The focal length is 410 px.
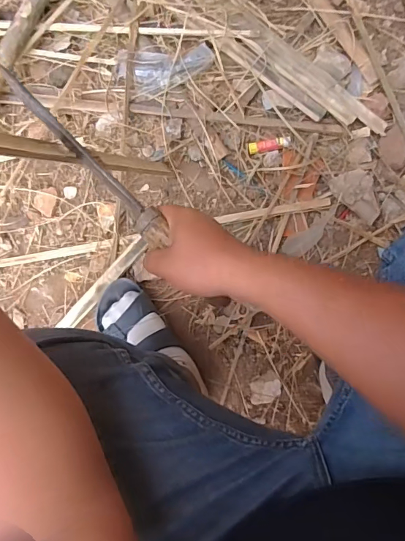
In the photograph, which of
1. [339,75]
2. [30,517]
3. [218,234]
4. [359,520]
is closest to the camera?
[30,517]

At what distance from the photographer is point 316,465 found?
1.235ft

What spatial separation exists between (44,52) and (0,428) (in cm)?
74.3

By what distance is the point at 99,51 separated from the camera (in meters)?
0.737

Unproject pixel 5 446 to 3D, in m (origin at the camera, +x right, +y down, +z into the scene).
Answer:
(-0.105, 0.093, 0.216)

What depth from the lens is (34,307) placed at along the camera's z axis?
752mm

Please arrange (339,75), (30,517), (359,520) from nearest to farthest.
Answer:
(30,517) → (359,520) → (339,75)

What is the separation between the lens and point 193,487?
0.339 meters

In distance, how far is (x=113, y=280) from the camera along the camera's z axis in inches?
28.23

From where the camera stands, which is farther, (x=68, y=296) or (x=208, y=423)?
(x=68, y=296)

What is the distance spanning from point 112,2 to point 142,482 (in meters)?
0.770

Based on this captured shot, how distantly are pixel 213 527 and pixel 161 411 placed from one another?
9.9 cm

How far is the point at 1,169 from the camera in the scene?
76.2 cm

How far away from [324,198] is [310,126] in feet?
0.420

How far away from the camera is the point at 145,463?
0.328 m

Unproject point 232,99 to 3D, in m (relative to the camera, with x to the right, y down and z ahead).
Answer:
(0.055, -0.315, 0.741)

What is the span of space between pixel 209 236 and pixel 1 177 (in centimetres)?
57.9

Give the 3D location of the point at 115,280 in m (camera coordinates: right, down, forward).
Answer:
(-0.154, 0.017, 0.710)

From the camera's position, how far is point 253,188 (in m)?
0.734

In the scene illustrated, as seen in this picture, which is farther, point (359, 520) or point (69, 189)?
point (69, 189)

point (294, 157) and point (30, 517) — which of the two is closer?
point (30, 517)

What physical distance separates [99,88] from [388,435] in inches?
28.50

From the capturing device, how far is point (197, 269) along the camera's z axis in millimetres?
365
